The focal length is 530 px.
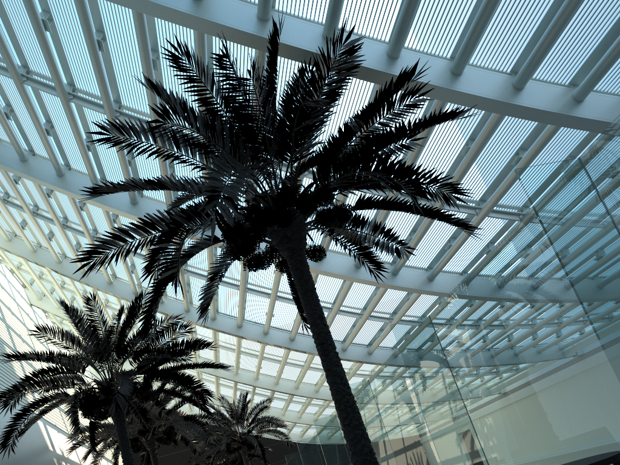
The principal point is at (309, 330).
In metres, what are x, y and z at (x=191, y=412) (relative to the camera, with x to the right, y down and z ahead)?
(-7.94, 5.50, 35.43)

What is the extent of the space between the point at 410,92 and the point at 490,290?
3361 millimetres

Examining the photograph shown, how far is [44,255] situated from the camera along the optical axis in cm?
1855

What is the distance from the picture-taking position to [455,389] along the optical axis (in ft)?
19.5

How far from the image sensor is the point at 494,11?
22.2 feet

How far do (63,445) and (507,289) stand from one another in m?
15.9

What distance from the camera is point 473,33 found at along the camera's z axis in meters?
7.06

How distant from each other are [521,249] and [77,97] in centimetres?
950

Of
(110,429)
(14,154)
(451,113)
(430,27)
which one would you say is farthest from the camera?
(430,27)

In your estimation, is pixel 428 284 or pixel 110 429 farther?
pixel 110 429

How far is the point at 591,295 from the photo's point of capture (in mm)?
3211

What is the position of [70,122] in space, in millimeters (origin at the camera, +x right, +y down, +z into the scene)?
(-4889, -4261, 10777)

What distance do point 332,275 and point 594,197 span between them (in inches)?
389

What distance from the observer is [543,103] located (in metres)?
7.74

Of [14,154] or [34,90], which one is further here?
[14,154]

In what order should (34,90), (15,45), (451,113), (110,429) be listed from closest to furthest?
(451,113) < (15,45) < (34,90) < (110,429)

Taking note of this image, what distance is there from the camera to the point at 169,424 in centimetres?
1707

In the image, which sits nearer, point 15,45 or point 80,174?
point 15,45

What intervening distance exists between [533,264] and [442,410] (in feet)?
6.99

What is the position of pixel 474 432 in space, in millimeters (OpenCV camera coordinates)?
(1811, 1112, 5795)

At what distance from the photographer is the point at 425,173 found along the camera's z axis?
7158 mm

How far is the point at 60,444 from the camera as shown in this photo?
1651cm

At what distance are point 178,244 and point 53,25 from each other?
6324 millimetres
